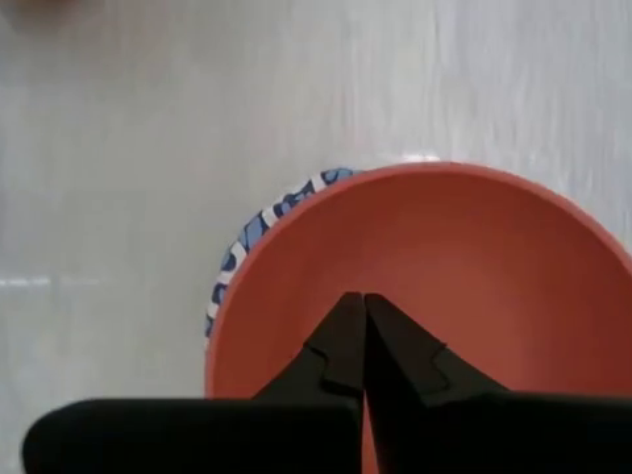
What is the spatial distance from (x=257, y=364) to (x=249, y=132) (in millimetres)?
176

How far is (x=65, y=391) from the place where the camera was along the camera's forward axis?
280 millimetres

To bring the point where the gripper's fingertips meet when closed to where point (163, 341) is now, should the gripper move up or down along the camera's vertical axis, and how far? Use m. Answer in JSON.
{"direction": "down", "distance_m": 0.049}

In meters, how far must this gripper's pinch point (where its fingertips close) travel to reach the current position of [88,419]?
0.080

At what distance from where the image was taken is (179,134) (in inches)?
11.59

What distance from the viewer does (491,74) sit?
29.2 cm

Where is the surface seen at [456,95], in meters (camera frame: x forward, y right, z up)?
(0.291, 0.096, 0.097)

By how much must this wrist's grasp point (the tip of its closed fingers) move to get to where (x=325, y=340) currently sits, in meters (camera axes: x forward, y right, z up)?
(-0.033, -0.009, 0.000)

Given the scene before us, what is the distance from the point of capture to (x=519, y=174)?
0.925 feet

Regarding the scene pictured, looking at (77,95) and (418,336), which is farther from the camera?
(77,95)

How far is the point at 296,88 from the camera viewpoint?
295mm

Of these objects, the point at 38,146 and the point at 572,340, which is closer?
the point at 572,340

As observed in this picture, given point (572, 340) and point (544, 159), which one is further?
point (544, 159)

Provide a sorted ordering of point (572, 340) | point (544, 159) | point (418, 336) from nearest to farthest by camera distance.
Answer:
point (418, 336) → point (572, 340) → point (544, 159)

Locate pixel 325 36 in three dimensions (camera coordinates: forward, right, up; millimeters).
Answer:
(299, 7, 141)

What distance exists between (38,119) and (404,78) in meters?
0.258

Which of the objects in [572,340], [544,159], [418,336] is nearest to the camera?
[418,336]

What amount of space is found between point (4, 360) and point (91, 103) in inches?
7.30

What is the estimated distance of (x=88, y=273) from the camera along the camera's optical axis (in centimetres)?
28.7

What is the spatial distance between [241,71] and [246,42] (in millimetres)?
21

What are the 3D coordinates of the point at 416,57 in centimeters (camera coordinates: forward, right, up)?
(29.5, 7.0, 12.5)

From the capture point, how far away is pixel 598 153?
11.08 inches

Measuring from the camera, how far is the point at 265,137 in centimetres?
29.2

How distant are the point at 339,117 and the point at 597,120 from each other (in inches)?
6.85

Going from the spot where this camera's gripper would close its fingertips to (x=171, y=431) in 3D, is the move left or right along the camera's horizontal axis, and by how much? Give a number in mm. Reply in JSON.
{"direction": "left", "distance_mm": 23}

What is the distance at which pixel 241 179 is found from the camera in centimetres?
28.9

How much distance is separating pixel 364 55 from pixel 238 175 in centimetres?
12.1
